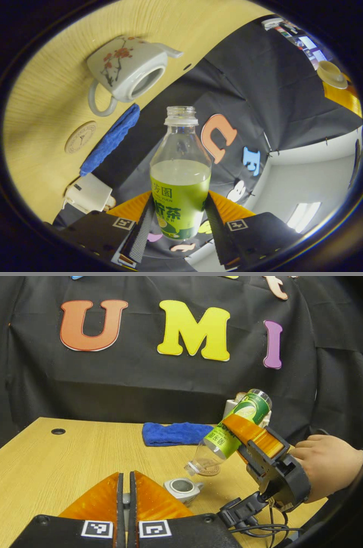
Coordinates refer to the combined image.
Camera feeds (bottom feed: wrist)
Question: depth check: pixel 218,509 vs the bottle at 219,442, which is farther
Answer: Checking pixel 218,509 against the bottle at 219,442, the farther from the camera turns out to be pixel 218,509.

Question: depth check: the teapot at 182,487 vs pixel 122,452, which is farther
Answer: Checking the teapot at 182,487 against pixel 122,452, the farther from the camera turns out to be pixel 122,452.

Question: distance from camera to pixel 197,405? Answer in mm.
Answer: In camera coordinates, pixel 197,405 has a depth of 787mm.

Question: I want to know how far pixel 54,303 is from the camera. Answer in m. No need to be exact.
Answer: Pixel 54,303 is at a depth of 0.48m.

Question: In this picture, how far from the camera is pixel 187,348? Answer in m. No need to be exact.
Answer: The camera is separated from pixel 187,348 by 0.71m.

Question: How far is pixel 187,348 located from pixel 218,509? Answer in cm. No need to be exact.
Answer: The straight-line distance between pixel 187,348 and pixel 218,509 is 67cm.

